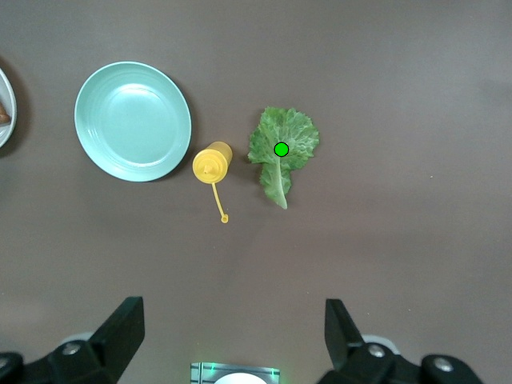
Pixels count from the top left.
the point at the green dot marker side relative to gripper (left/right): right
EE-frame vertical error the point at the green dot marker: up 0.09 metres
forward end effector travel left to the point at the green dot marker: 0.38 metres
